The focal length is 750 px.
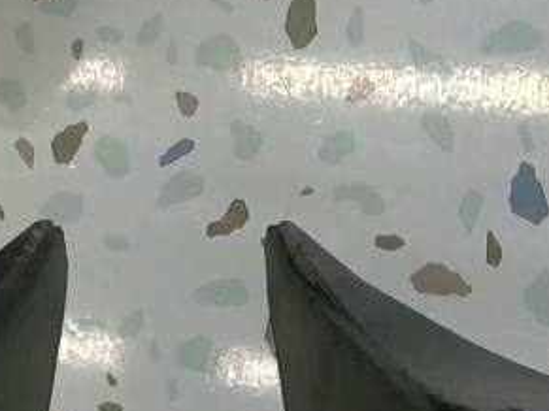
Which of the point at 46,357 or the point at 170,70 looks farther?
the point at 170,70

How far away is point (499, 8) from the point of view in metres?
0.276

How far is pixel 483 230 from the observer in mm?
282

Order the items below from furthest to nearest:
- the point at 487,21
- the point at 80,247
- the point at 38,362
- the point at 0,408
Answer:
the point at 80,247
the point at 487,21
the point at 38,362
the point at 0,408

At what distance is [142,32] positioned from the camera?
29.1 cm

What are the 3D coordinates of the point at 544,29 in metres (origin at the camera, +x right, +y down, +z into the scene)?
(0.095, -0.063, 0.275)

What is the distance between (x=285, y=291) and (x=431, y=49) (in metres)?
0.174

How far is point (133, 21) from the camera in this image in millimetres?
291

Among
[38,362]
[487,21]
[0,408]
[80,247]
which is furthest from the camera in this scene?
[80,247]

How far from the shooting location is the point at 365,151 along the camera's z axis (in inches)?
11.22

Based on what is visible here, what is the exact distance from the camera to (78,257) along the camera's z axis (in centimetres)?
30.1

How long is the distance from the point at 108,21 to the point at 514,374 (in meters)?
0.248

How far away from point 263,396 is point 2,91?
16.4 cm

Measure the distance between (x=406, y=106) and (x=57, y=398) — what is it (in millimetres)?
183

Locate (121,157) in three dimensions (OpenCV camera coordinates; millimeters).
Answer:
(-62, -19, 296)

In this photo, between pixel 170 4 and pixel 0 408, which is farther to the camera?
pixel 170 4

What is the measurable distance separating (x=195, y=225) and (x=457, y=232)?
9.8 cm

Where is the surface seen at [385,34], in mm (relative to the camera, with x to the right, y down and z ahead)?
(41, -64, 281)

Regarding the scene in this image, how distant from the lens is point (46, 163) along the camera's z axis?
0.983 ft

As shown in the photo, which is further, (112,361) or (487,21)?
(112,361)

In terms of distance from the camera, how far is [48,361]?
12.7 centimetres

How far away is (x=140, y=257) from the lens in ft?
0.976

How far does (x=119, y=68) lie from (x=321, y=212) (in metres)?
0.098
